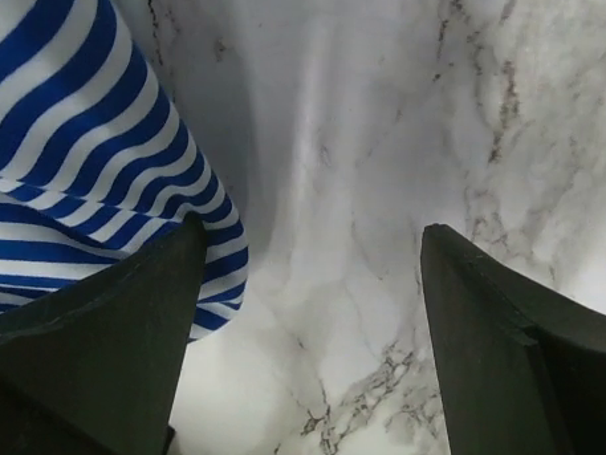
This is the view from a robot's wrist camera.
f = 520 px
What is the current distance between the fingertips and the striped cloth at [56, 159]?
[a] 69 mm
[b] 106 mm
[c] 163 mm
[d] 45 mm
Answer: a
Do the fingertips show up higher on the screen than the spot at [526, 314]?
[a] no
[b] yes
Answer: b
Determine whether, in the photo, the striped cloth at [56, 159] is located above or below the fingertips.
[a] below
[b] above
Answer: b
